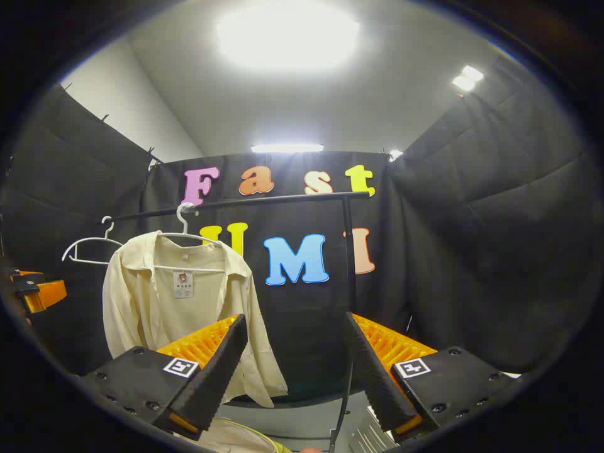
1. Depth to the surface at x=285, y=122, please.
2.621 metres
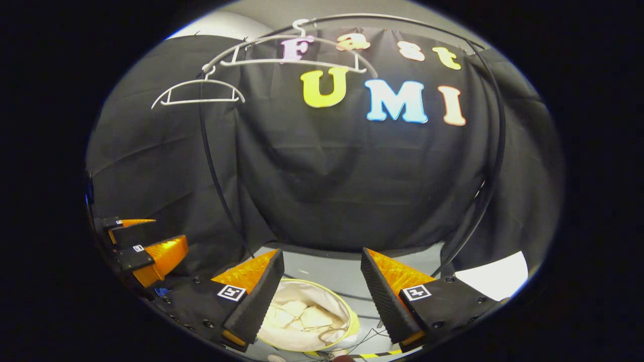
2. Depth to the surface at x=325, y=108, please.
0.778 metres
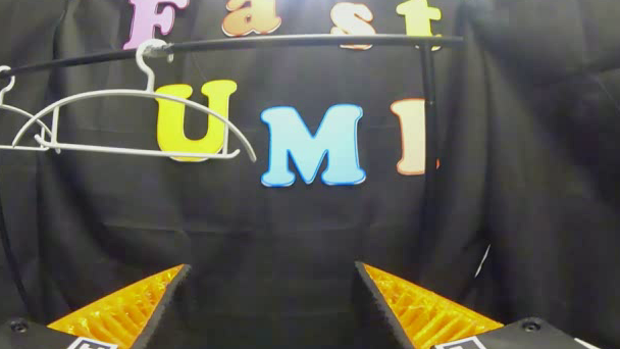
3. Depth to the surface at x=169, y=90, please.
1.033 metres
